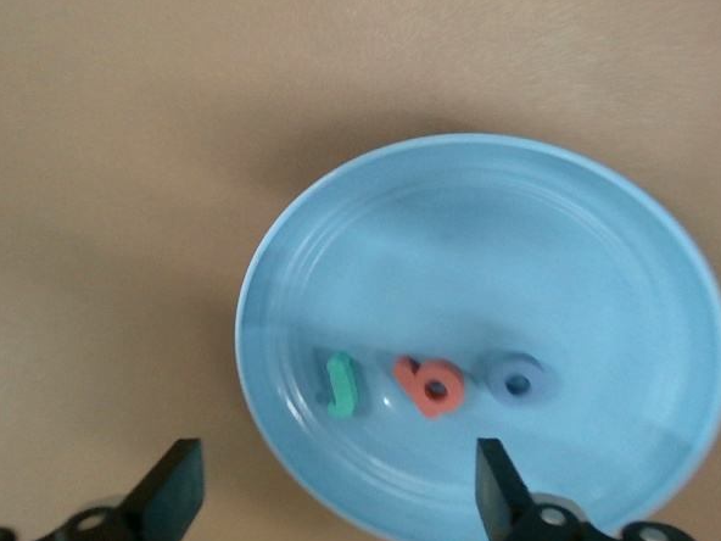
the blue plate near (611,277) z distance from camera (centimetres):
18.5
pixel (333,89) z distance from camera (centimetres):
18.6
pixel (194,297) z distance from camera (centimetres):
23.3
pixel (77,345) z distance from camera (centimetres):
25.9
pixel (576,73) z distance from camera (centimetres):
16.8
